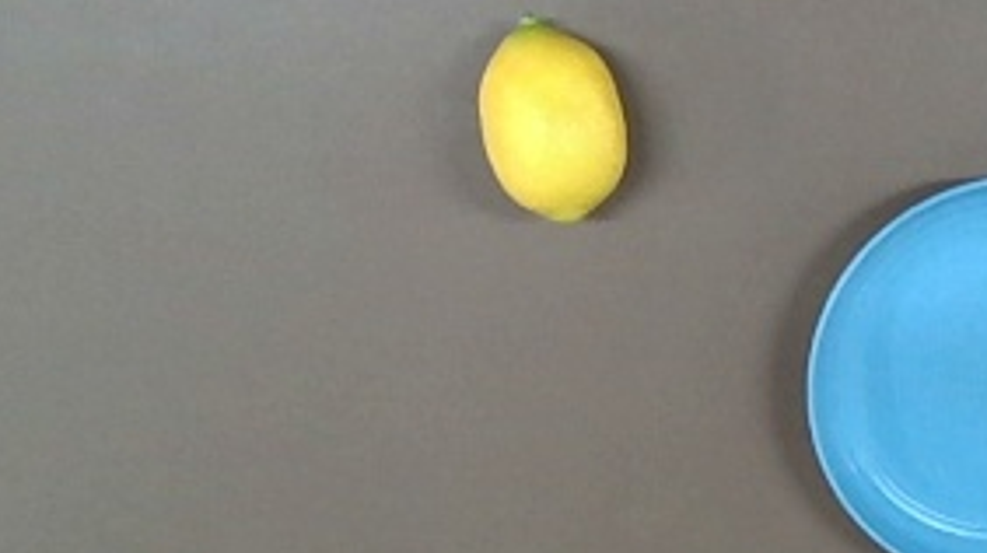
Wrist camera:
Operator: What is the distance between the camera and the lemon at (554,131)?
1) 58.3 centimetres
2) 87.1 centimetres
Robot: 1
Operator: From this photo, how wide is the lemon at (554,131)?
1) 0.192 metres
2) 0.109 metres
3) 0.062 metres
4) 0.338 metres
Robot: 3
